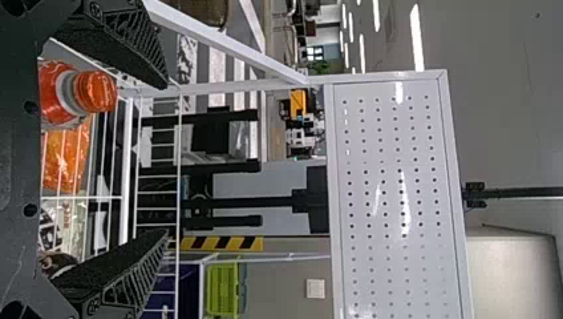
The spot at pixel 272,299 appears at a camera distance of 7 ft.
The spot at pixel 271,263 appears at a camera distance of 7 ft.
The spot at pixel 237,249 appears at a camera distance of 7 ft.
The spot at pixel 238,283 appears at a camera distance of 6 ft.
